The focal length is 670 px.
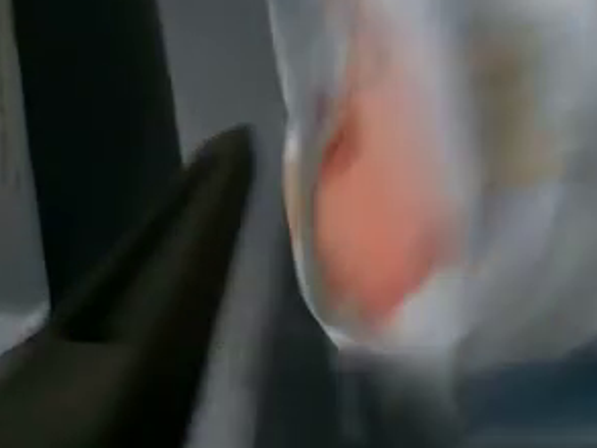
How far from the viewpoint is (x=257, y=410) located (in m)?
0.159

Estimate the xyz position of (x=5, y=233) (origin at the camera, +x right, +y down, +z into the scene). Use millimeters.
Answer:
(-53, 1, 138)

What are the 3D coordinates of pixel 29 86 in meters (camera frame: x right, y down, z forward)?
(-0.063, -0.034, 0.175)

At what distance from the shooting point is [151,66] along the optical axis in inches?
6.83

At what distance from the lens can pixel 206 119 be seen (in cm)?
16.9

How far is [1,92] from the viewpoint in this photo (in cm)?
14.2

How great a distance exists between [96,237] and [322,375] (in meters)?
0.061

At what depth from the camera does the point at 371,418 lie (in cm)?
15.5

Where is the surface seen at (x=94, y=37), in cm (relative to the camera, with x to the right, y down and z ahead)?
(-4.9, -4.7, 17.6)

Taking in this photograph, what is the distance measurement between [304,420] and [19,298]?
0.211ft

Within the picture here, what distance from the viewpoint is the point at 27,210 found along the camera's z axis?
0.488 ft

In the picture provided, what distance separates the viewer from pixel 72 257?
0.165 metres

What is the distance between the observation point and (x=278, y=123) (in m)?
0.168

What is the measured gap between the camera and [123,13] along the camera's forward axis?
17.6 cm
